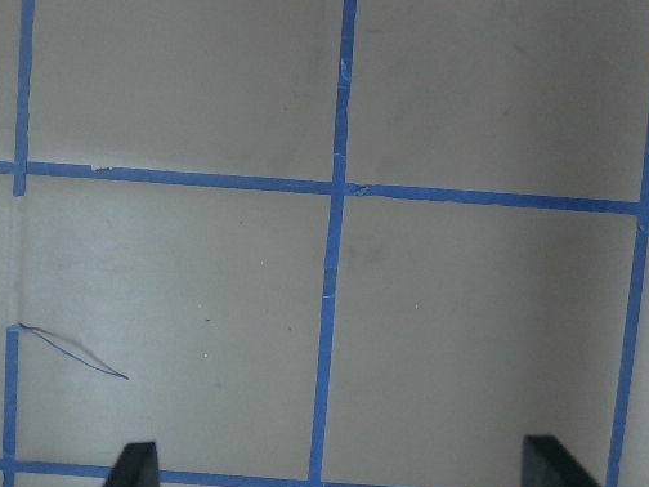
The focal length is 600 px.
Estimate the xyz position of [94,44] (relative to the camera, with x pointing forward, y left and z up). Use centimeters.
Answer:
(44.3, 17.4, 15.0)

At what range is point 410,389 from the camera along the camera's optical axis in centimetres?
48.0

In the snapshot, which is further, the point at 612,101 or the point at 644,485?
the point at 644,485

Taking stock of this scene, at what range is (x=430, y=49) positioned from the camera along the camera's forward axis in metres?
0.455

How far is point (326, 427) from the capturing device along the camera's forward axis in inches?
18.88

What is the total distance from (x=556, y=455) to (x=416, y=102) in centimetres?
35.8

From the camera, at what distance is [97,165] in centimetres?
45.1

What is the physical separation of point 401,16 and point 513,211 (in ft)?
0.563

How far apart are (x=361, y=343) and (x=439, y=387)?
72 millimetres

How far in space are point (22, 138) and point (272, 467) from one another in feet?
1.060

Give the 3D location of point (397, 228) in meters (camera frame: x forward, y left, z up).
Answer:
(0.467, -0.056, 0.011)

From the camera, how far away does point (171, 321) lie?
0.466 meters

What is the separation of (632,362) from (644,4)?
27.5cm

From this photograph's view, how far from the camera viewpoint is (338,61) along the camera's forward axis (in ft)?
1.484

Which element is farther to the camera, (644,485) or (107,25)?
(644,485)

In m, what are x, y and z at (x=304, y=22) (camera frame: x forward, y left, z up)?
(0.448, 0.015, 0.166)

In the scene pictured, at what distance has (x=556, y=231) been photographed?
0.473 meters

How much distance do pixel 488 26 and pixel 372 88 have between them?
98 millimetres

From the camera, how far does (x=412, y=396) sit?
480mm

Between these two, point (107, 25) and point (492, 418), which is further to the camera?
point (492, 418)

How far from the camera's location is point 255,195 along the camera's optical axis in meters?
0.459
